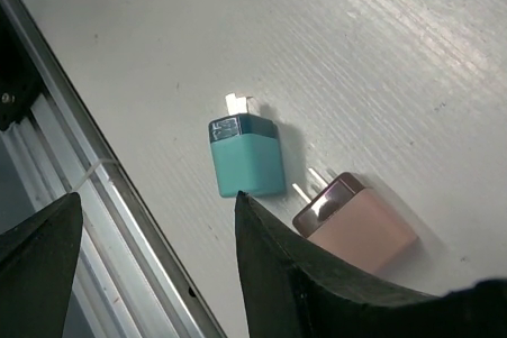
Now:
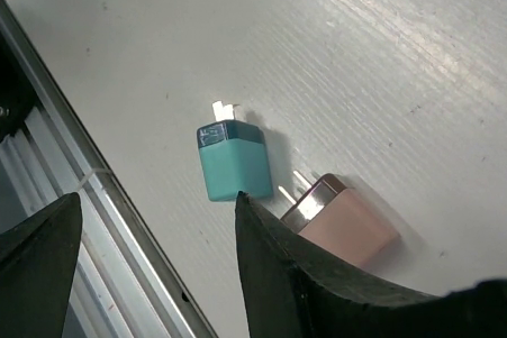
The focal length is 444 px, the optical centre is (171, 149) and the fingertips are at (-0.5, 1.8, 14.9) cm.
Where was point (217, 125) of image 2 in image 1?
[230, 118]
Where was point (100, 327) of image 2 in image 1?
[106, 321]
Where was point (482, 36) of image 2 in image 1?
out of view
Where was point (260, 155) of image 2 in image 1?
[273, 151]
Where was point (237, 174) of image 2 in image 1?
[250, 170]
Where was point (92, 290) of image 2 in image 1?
[98, 283]
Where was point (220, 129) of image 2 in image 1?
[234, 123]
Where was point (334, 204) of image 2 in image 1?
[351, 205]
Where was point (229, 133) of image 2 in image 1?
[242, 128]
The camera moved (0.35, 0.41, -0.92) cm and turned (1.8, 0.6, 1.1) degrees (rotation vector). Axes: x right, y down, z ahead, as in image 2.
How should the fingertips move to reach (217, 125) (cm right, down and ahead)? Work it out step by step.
Match in image 1: (230, 118)
Lens distortion: small
Corrected for the turn = (230, 118) rotated by (-1.8, -0.6, -1.1) degrees = (225, 131)
Disparity in x = 225 - 217 = 8 px, too small to triangulate
Estimated depth ~ 25.6 cm
Right of the camera = (x - centre x) * depth / focal length = (217 - 171) * 25.6 / 444 = 2.7 cm
Down from the camera = (y - centre y) * depth / focal length = (125 - 149) * 25.6 / 444 = -1.4 cm
Offset = (right, down, depth) - fingertips = (2.7, -1.4, 25.6) - (-0.5, 1.8, 14.9) = (3.2, -3.2, 10.7) cm
Between the fingers? no
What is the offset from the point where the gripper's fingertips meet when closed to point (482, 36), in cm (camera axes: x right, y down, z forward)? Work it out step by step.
Match in image 1: out of view, so can't triangulate
Estimated depth ~ 21.7 cm
Right of the camera ~ 15.4 cm
Down from the camera ~ -5.6 cm
Offset = (right, down, depth) - fingertips = (15.4, -5.6, 21.7) - (-0.5, 1.8, 14.9) = (15.9, -7.4, 6.8) cm
Between the fingers? no
